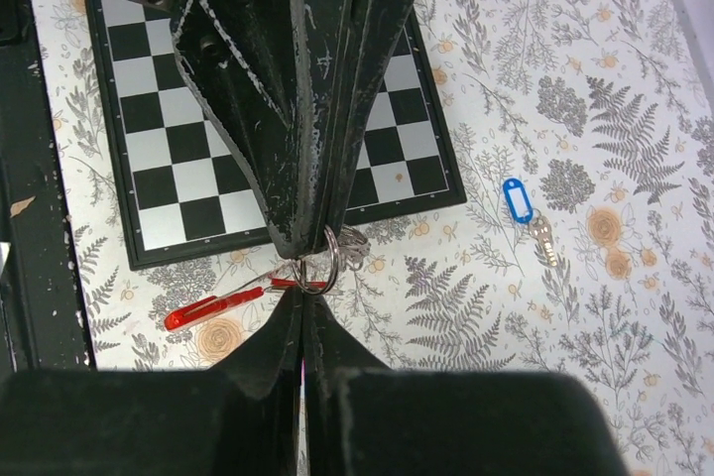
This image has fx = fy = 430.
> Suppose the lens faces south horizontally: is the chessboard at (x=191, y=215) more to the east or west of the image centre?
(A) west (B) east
B
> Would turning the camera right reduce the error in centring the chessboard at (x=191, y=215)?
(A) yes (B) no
B
